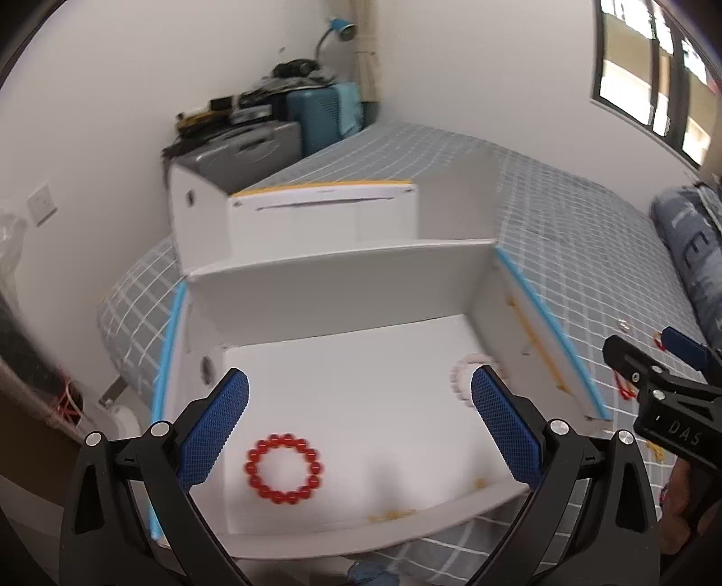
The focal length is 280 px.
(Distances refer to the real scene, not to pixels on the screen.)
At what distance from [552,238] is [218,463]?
79.0 centimetres

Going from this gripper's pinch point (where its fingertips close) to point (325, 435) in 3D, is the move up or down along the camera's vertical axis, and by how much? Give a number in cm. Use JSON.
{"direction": "down", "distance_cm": 10.3}

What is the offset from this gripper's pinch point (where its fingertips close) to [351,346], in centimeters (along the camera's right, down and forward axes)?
(-0.9, 2.5, 19.4)

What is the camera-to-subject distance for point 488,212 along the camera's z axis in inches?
11.48

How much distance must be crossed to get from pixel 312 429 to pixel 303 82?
1124 millimetres

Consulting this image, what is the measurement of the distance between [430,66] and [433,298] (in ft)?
3.819

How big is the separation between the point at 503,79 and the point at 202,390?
135.1 centimetres

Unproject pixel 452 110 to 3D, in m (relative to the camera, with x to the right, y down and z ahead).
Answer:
(0.411, -0.820, 0.975)

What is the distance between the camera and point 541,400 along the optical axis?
0.223 metres

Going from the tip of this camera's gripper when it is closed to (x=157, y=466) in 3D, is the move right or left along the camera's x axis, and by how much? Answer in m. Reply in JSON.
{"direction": "left", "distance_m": 0.052}

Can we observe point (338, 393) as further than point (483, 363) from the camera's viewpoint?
No

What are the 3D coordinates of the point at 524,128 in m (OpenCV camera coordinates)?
(0.698, -0.712, 0.861)

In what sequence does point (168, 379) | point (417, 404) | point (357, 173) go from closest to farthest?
point (168, 379) < point (417, 404) < point (357, 173)

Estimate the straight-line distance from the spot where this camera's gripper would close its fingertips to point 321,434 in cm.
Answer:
16.2

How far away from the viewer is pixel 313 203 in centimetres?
45.5

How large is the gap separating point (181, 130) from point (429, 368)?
0.943 metres

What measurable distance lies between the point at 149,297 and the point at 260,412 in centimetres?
28.6

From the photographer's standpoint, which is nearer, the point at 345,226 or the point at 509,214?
the point at 345,226

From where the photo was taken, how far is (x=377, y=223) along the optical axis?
1.588 feet

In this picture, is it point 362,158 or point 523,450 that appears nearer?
point 523,450

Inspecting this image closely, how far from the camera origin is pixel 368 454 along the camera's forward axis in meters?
0.237

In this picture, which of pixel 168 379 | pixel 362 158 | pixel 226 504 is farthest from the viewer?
pixel 362 158

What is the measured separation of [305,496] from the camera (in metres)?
0.200

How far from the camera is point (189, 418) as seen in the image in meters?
0.071

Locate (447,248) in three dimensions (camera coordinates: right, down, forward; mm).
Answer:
(92, -50, 276)

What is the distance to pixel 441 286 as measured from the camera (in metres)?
0.315

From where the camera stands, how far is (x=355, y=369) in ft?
0.998
